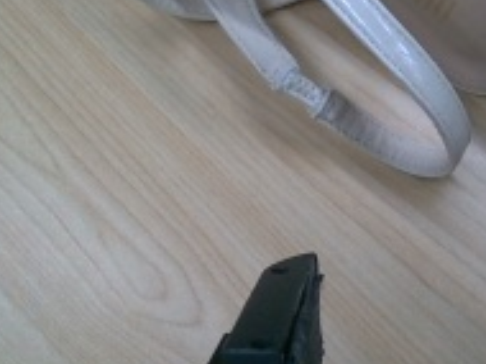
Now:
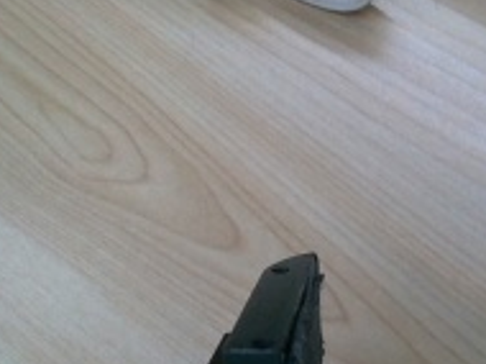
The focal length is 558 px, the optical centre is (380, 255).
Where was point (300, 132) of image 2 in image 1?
[358, 294]
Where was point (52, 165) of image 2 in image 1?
[105, 296]
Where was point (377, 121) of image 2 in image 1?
[437, 293]
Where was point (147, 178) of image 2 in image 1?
[199, 322]
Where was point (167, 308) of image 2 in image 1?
out of view
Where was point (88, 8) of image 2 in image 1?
[157, 136]
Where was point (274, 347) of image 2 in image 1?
on the gripper
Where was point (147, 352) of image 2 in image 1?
out of view
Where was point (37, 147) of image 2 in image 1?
[92, 275]
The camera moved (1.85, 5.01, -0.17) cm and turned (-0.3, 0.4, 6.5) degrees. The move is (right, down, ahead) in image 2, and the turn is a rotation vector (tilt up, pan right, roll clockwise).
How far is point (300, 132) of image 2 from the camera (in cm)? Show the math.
Same point in image 1: (358, 294)
Lens distortion: small
With the camera's turn undone = (358, 294) rotated by (0.3, -0.4, -6.5) degrees = (359, 294)
Parallax in y = 294 - 132 = 162 px
Pixels from centre = 294 - 255 = 39 px
Depth = (focal length × move down - pixels from centre × move ahead) / parallax = (558 × 5.01 - 39 × (-0.17)) / 162 = (2795.58 - (-6.63)) / 162 = 2802.21 / 162 = 17.3 cm
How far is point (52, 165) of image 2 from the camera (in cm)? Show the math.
Same point in image 1: (105, 296)
Lens distortion: small
With the camera's turn undone = (105, 296) rotated by (0.3, -0.4, -6.5) degrees = (107, 324)
Parallax in y = 324 - 165 = 159 px
Pixels from centre = 324 - 255 = 69 px
Depth = (focal length × move down - pixels from centre × move ahead) / parallax = (558 × 5.01 - 69 × (-0.17)) / 159 = (2795.58 - (-11.73)) / 159 = 2807.31 / 159 = 17.7 cm
